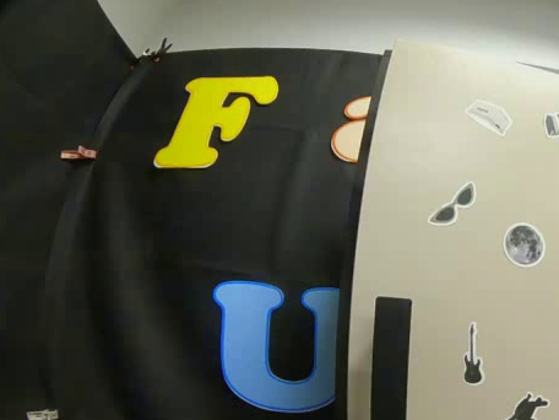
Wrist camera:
1. Between the black vertical handle at (390, 372) and the point at (347, 256), which is at greater depth?
the point at (347, 256)
2. Is the point at (195, 343) more in the foreground than the point at (182, 96)?
yep
3. What's the as-the-crow-flies distance from the black vertical handle at (390, 372) to the point at (182, 96)? A rough figure will do. Write numbers in words.
one thousand twenty-seven millimetres
4. The point at (267, 79) or the point at (484, 168): which one is farther away from the camera?
the point at (267, 79)
5. So how far away from us is the point at (381, 317) in this picture? A rough figure will do. Write numbers in words.
three hundred sixty-five millimetres
6. In three-dimensional space, how far apart are the point at (484, 168) and the point at (347, 256)? A rough figure will do. Write numbers in words.
one hundred eighty-seven millimetres
